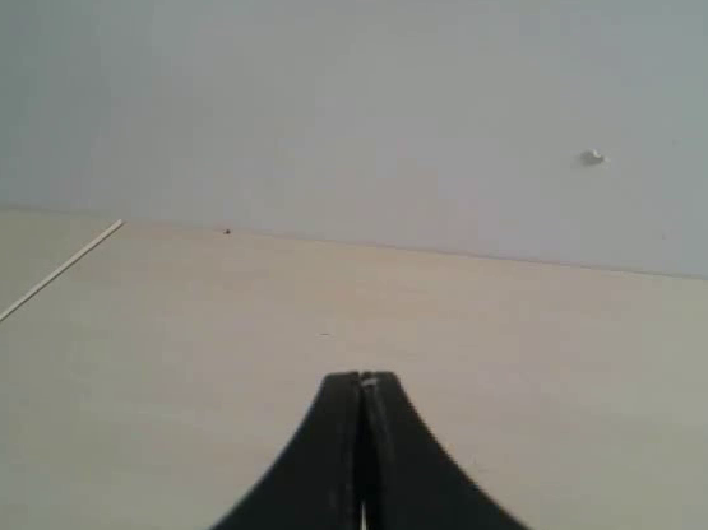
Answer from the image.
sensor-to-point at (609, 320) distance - 58.9 centimeters.
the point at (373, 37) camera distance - 58.0 centimeters.
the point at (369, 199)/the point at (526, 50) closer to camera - The point at (526, 50).
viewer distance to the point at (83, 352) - 49.1 centimeters.
